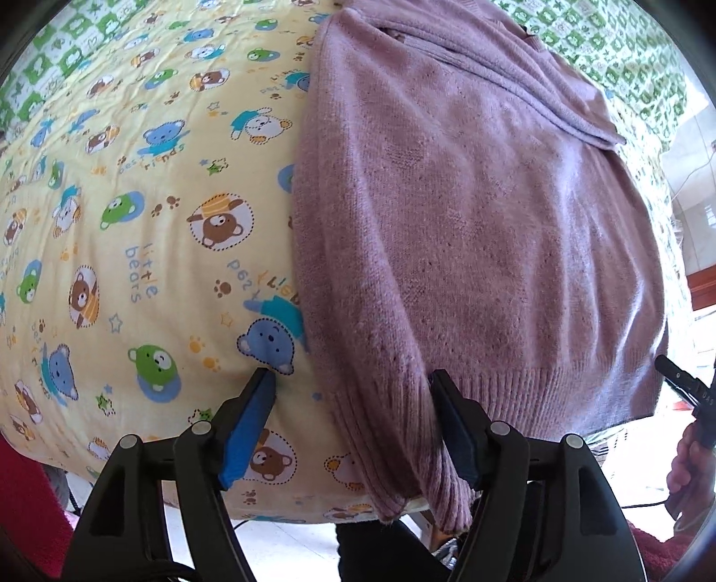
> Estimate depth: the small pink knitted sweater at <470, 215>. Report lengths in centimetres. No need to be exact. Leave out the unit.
14
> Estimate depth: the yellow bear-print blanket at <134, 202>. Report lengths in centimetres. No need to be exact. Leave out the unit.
11
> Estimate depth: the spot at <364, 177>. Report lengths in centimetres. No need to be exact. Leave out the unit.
13
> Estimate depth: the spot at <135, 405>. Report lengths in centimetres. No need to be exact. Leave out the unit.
9
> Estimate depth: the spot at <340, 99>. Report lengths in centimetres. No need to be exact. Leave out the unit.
13
